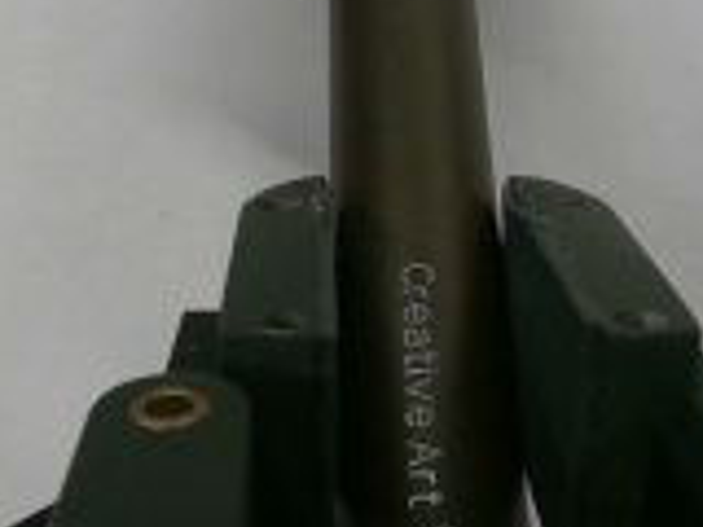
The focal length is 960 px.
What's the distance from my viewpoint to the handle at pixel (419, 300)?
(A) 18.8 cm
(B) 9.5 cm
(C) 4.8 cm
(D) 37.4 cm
B
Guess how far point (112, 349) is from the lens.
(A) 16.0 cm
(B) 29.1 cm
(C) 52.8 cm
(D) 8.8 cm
A
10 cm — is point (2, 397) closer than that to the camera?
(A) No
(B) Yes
A
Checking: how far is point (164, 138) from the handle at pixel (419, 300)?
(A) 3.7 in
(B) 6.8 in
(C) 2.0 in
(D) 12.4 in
A
